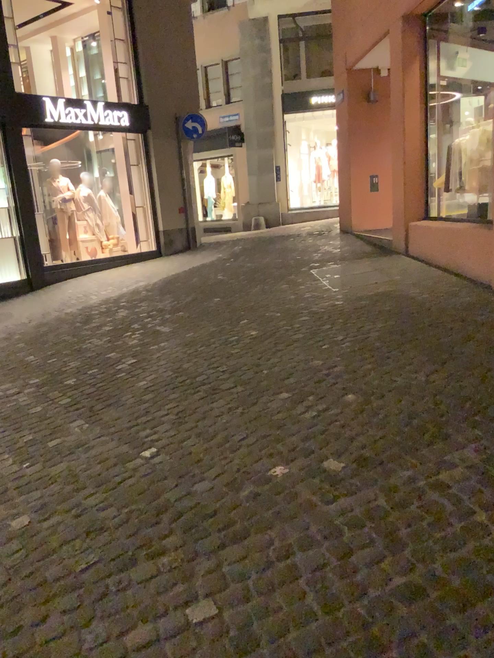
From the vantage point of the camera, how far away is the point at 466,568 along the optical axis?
182cm

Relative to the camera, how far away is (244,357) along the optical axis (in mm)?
4320

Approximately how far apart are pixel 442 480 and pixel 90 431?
2119mm

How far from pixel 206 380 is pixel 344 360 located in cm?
101

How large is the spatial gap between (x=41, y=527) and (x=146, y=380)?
179 centimetres

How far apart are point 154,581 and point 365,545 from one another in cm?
79

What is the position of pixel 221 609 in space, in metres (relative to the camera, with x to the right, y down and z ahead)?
(-0.08, 0.96, 1.83)

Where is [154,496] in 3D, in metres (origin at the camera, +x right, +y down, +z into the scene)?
(-0.43, 0.82, 2.58)

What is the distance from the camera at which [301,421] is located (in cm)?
309

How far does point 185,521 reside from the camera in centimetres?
235

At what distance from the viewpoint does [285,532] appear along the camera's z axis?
2170 millimetres

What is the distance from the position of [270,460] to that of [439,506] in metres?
0.87

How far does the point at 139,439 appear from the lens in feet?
10.5

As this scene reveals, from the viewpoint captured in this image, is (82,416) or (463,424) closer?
(463,424)

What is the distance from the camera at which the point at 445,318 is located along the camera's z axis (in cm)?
445

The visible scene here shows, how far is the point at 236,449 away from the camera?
114 inches

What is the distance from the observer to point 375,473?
8.05 feet

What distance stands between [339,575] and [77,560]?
41.5 inches

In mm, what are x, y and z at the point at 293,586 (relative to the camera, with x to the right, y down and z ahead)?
(163, 907, 1875)
